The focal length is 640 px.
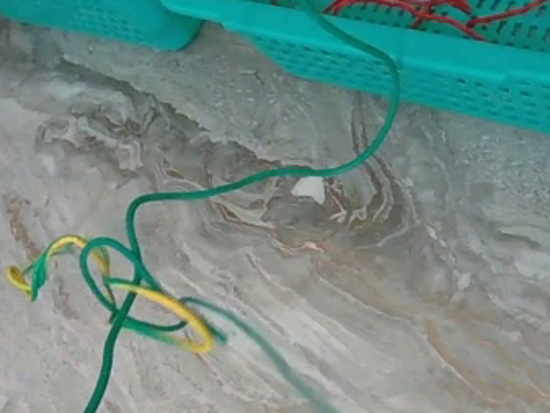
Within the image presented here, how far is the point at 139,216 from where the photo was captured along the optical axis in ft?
1.339

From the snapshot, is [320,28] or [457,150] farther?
[457,150]

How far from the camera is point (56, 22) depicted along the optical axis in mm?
488

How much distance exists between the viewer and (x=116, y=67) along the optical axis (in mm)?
477

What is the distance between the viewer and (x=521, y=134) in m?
0.342

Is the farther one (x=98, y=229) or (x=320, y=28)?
(x=98, y=229)

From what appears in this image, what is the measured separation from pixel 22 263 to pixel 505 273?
0.303 m

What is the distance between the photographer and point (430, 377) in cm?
30.4

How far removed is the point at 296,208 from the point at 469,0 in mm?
166

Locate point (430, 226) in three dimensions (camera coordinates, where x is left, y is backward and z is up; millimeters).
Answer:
(-83, -338, -10)

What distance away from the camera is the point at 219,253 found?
1.234 feet

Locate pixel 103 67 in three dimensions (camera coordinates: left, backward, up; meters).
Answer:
(0.128, -0.481, 0.104)

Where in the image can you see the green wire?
[394,93]

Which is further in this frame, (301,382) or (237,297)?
(237,297)

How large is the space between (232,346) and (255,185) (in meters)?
0.099

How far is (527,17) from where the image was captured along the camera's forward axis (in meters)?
0.367

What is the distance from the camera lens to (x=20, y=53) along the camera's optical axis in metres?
0.523

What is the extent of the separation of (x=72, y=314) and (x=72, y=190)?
0.296 feet
